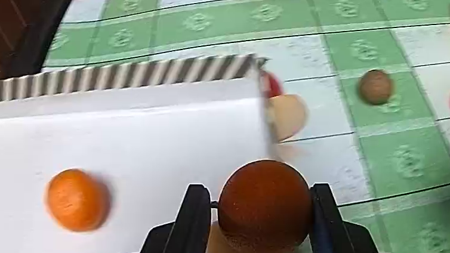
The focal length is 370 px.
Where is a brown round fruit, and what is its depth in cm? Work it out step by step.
Pixel: (267, 199)
Edge pixels: (218, 209), (311, 209)
Size in the image = 311 − 218 = 93 px
Physical size ≈ 2.8 cm
Depth = focal length × physical size ÷ size in the image = 370 × 2.8 ÷ 93 = 11.1 cm
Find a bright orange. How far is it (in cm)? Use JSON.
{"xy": [77, 202], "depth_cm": 16.5}
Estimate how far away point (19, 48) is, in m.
0.303
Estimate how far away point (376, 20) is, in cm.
29.0
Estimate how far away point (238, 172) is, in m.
0.111
